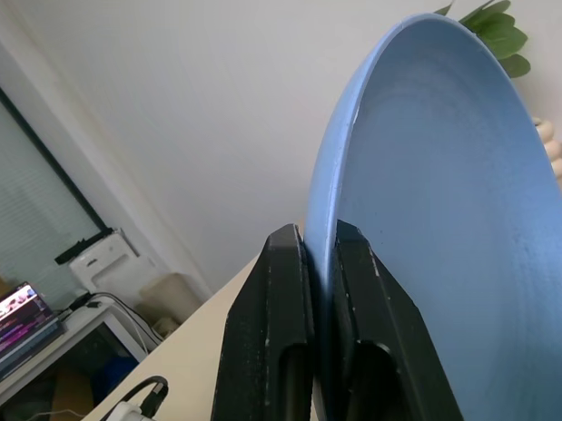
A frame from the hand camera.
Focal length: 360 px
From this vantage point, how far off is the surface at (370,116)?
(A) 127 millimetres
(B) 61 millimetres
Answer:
A
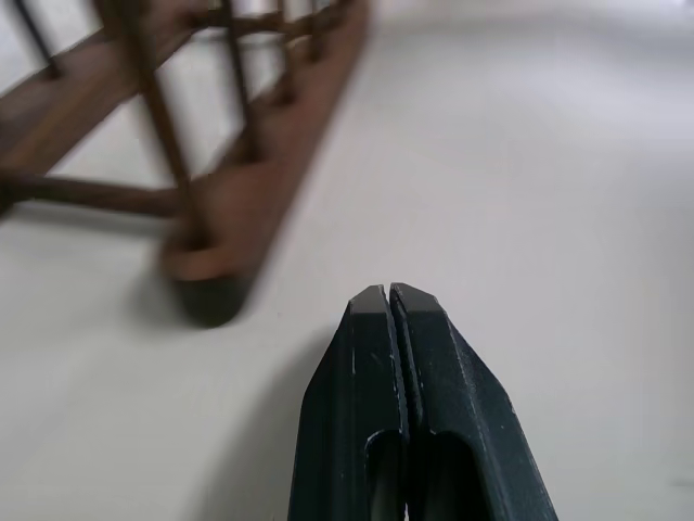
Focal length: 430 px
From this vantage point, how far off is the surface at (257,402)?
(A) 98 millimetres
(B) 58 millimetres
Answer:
A
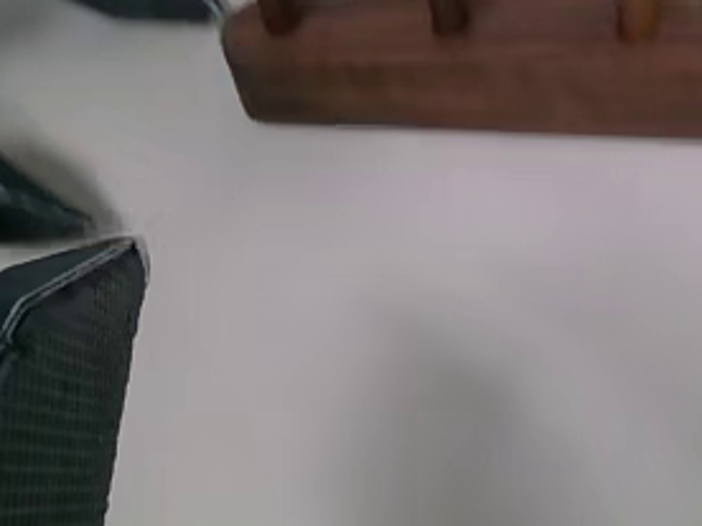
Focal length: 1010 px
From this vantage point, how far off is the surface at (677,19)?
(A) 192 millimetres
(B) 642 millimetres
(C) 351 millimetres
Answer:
A
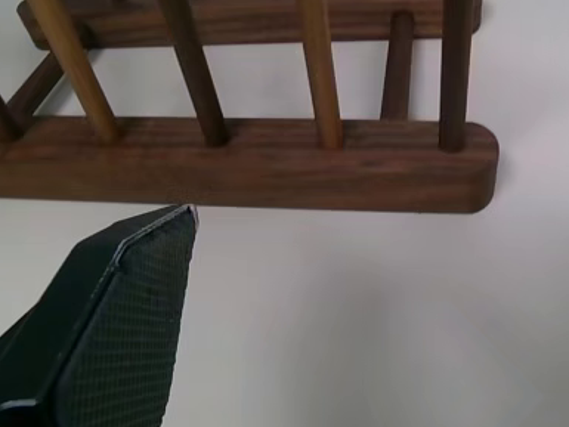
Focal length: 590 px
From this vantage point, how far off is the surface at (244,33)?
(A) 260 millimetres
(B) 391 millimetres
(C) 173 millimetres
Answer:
A
